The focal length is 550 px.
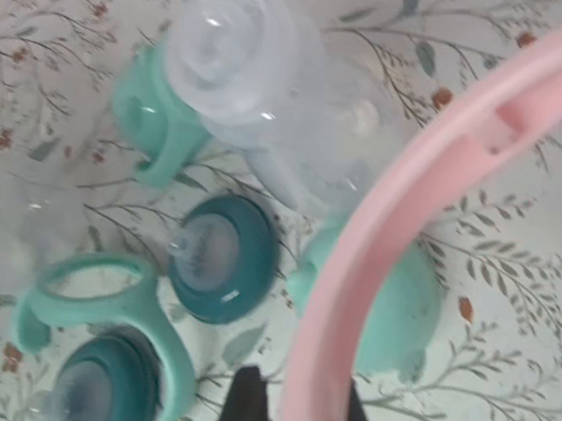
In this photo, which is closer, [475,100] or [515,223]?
[475,100]

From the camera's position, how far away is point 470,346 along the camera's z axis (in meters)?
0.273

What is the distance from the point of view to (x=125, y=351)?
34.1 cm

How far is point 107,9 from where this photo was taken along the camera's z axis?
44.6 cm

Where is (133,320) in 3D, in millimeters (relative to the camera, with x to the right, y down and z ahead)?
(-78, 51, 312)

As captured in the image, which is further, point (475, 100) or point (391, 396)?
point (391, 396)

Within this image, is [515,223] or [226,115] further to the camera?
[515,223]

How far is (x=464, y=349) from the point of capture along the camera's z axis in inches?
10.79

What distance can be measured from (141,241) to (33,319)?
0.082m

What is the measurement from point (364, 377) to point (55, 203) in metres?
0.252

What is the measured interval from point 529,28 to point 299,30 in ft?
0.529

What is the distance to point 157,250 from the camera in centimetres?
36.7

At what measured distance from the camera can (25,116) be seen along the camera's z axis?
0.457 m

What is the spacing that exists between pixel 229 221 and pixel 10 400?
19.5 centimetres

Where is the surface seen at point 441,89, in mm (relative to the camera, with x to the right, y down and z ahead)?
(92, -65, 303)

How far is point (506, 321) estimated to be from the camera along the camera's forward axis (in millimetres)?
268

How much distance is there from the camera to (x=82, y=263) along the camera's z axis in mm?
359

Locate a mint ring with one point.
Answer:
(33, 313)
